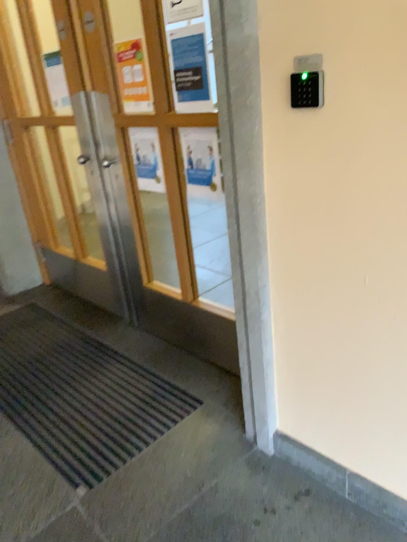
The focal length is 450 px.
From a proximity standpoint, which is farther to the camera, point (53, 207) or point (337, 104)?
point (53, 207)

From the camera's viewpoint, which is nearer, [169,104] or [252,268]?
[252,268]

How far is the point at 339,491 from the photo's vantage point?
1.53 metres

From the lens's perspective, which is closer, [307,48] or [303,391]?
[307,48]

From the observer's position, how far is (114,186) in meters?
2.38

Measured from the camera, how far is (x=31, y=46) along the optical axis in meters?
2.51

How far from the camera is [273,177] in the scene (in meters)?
1.33

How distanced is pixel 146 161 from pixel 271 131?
3.23 ft

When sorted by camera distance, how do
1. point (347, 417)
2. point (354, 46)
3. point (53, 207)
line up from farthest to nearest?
point (53, 207)
point (347, 417)
point (354, 46)

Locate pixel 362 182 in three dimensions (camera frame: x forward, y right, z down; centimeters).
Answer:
(114, 40, -21)

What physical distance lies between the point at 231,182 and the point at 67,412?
1353 mm

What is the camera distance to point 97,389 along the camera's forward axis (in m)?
2.21

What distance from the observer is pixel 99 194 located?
244cm

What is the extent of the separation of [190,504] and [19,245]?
2.39 meters

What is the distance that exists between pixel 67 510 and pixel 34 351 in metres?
1.20

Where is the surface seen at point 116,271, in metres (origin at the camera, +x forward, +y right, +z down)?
(2.63, -0.50, 0.03)

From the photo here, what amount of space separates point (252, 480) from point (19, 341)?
174 centimetres

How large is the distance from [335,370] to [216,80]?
959mm

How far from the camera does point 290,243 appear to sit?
4.51 ft

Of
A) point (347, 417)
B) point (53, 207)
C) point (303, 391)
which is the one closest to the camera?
point (347, 417)

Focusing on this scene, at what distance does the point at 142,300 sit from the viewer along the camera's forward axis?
8.79 feet

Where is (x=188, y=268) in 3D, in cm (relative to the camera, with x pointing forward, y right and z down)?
(218, -7, 2)

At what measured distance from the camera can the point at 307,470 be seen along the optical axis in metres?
1.62
